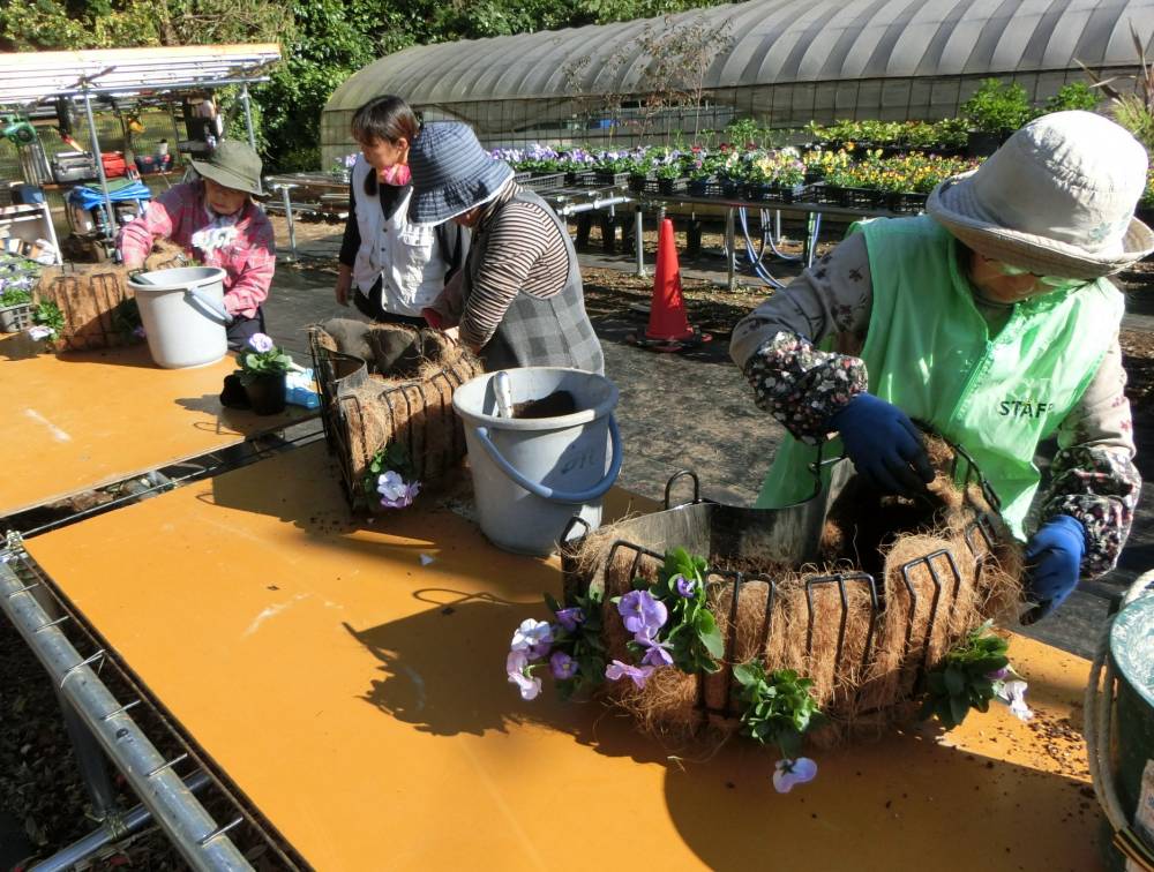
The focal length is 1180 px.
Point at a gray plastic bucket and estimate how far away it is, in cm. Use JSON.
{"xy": [540, 457], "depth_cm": 193.9}
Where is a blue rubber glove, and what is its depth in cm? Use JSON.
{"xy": [1054, 564], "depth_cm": 158.5}
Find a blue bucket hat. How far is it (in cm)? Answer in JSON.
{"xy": [451, 173], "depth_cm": 230.7}
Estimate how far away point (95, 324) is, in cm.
328.7
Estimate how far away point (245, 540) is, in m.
2.16
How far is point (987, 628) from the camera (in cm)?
155.6
